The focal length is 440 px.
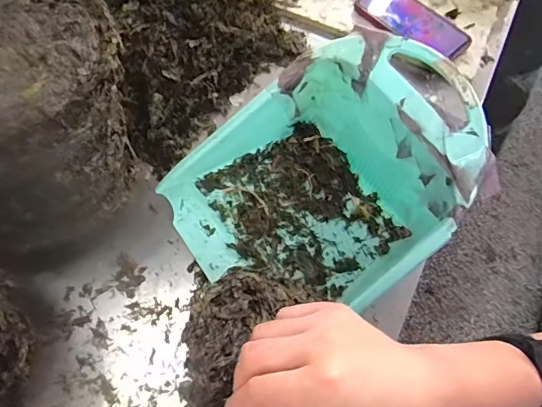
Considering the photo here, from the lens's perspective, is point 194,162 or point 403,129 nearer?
point 403,129

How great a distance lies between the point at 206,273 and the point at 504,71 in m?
1.02

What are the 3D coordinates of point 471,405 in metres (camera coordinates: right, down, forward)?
(0.121, 0.122, 0.276)

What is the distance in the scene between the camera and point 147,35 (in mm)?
565

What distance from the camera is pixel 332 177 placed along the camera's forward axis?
1.816 ft

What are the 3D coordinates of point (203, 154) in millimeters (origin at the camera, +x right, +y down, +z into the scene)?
(-82, -59, 525)

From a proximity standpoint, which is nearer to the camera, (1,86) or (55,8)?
(1,86)

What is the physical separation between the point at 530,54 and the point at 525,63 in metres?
0.03

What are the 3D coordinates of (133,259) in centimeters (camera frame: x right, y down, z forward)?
(-15.8, 6.5, 50.5)

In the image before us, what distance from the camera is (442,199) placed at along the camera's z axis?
444 mm

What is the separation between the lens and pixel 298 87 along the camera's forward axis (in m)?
0.52

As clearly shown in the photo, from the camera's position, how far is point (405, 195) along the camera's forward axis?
0.51 metres

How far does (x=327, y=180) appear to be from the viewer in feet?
1.82

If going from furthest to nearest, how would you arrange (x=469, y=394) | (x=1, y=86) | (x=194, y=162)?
1. (x=194, y=162)
2. (x=1, y=86)
3. (x=469, y=394)

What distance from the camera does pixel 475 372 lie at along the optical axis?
0.29 m

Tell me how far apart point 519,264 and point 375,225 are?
1.06 meters

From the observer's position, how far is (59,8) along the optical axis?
1.231ft

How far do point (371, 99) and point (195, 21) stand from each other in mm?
282

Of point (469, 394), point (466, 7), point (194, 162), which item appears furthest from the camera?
point (466, 7)

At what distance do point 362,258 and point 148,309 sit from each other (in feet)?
0.82

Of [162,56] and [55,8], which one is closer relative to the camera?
[55,8]

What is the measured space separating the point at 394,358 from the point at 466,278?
3.876 ft

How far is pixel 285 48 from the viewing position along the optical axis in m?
0.64
